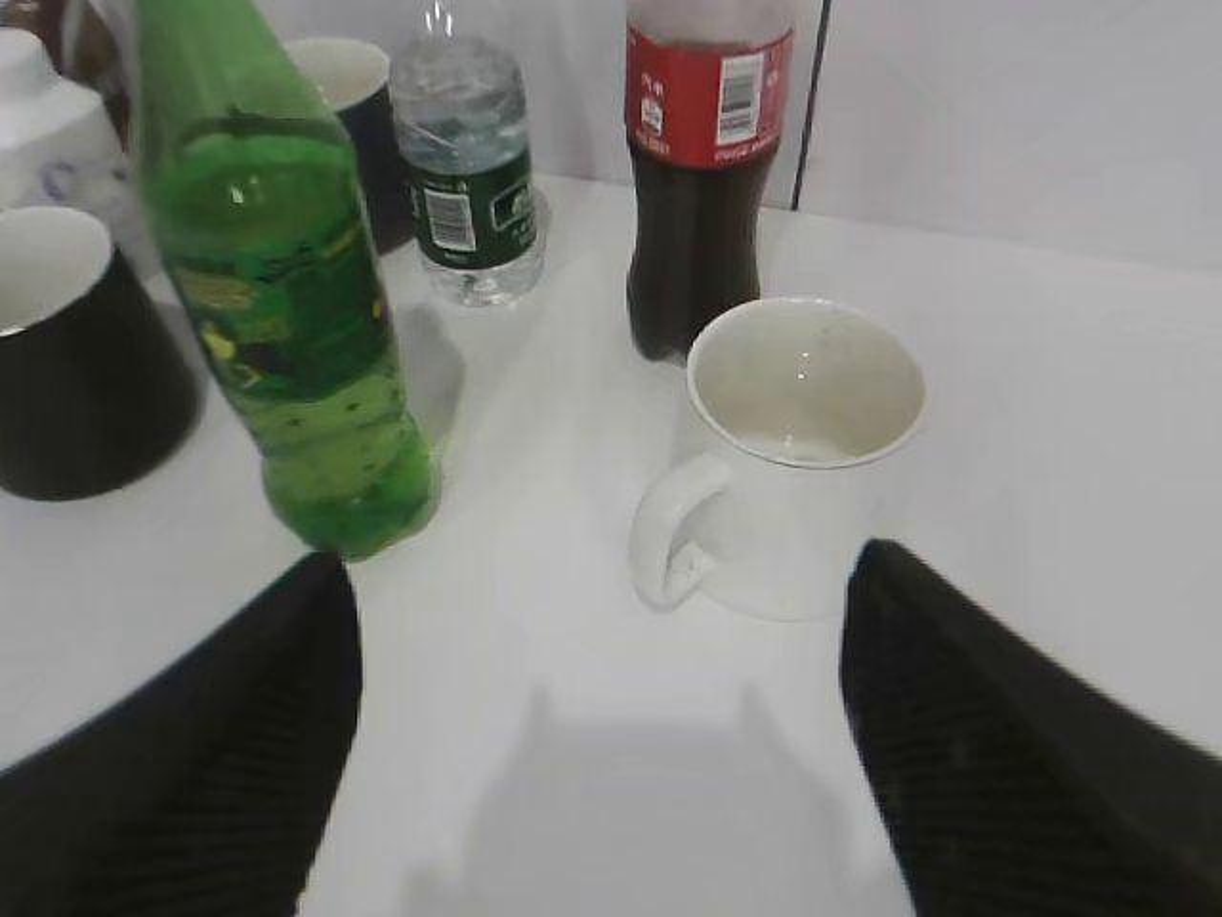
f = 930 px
1. For a two-finger grasp, how wide is the cup at (804, 390)? Reply in plain English.
The cup at (804, 390): about 6.4 centimeters.
2. Which object, the cup at (804, 390) or the bottle at (249, 163), has more distance to the camera? Reply in plain English.
The cup is the more distant one.
3. Length of the cup at (804, 390)? Reply in plain English.
around 10.7 centimeters
